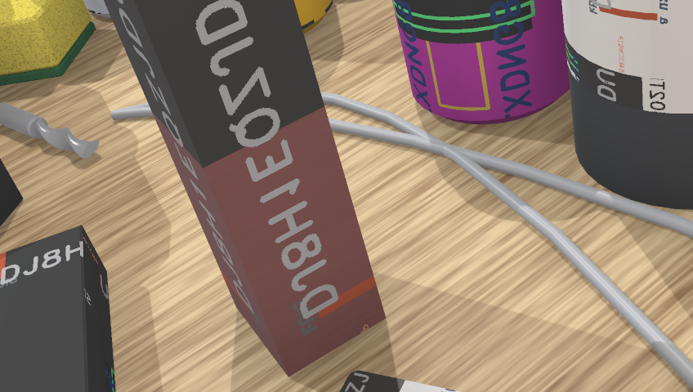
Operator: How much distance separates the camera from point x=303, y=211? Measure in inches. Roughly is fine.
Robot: 10 inches
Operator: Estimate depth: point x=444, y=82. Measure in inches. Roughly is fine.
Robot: 14 inches
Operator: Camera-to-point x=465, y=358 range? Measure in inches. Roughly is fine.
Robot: 11 inches
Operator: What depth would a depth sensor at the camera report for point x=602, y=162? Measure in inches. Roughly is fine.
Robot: 12 inches
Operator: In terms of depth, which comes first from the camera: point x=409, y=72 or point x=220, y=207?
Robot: point x=220, y=207
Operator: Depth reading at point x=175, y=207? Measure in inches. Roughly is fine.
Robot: 15 inches
